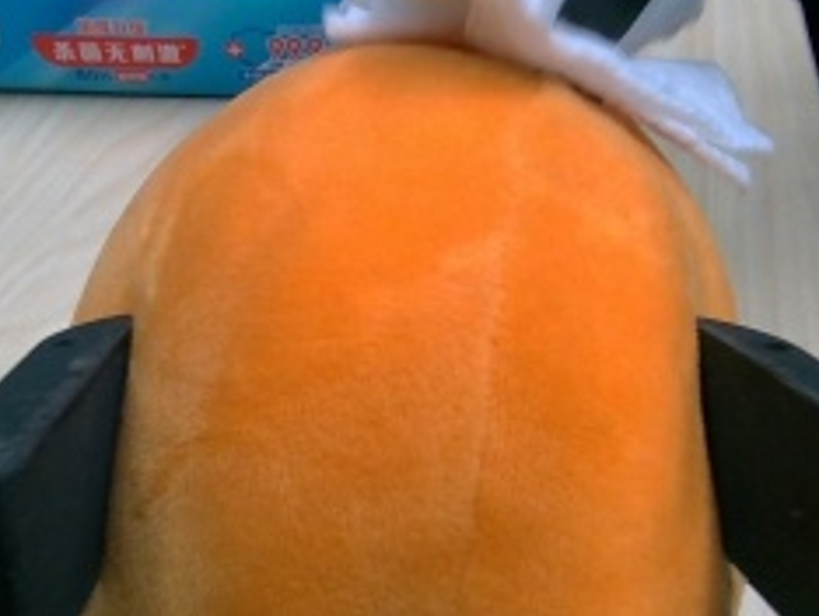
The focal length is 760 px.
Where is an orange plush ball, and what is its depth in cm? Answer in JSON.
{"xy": [407, 267], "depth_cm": 7.6}
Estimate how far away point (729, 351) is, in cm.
8.5
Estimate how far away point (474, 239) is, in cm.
7.7
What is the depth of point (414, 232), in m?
0.078
